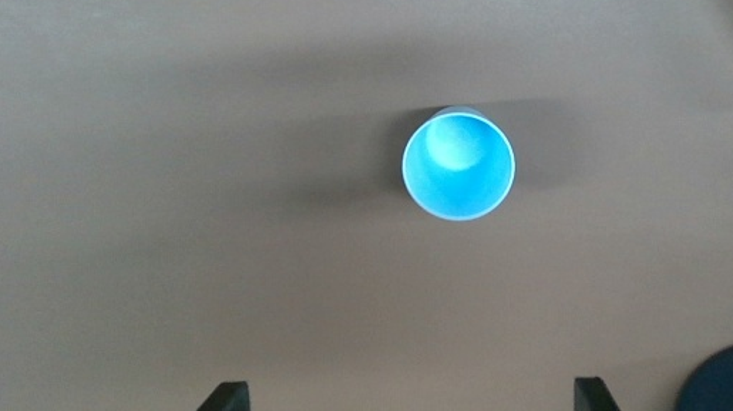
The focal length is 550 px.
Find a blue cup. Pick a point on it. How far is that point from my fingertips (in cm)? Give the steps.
Where the fingertips would meet: pixel (414, 386), depth ≈ 16.4 cm
Blue cup: pixel (457, 158), depth ≈ 45.4 cm
Ahead = object depth - fingertip depth = 45.4 - 16.4 = 29.0 cm
Right of the fingertips ≈ 1.7 cm
Down from the fingertips ≈ -8.2 cm
Straight-line distance = √(ahead² + right² + down²) = √(29.0² + 1.7² + (-8.2)²) = 30.2 cm
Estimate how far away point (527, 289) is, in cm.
50.1
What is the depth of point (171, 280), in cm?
50.6
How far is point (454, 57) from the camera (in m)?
0.435
